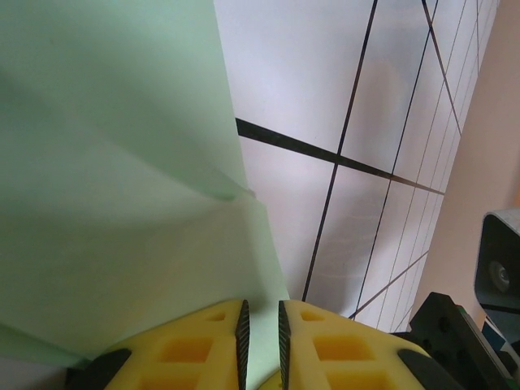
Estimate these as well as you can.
The green paper at pixel (134, 227) — how much sideways and how much up or down to line up? -> left 2.6 cm and up 3.8 cm
Give me the range from the camera to the green paper at pixel (134, 227). -> approx. 6.4 cm
